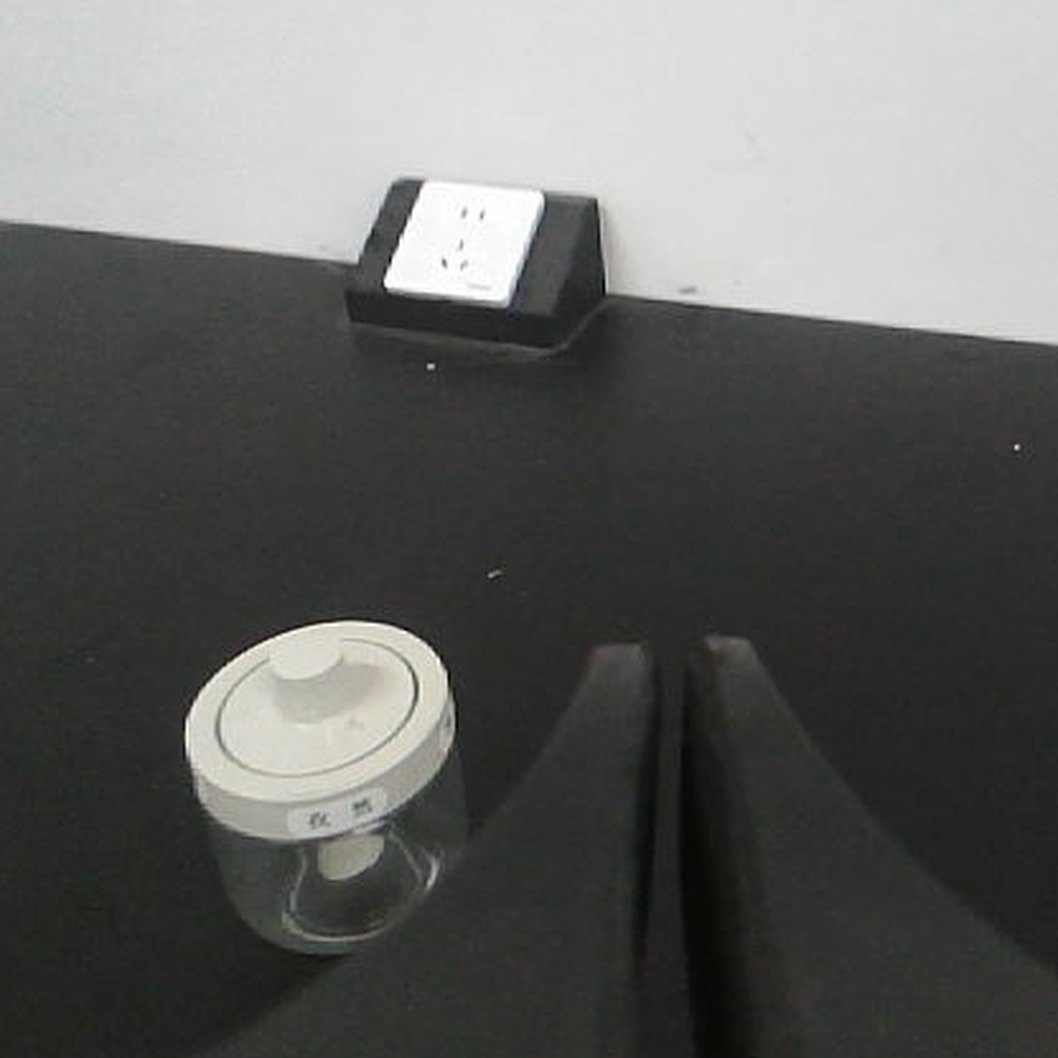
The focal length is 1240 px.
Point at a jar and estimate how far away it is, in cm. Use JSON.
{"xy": [321, 736], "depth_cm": 38.2}
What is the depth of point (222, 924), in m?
0.427
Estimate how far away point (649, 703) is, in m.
0.108
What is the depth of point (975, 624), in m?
0.547
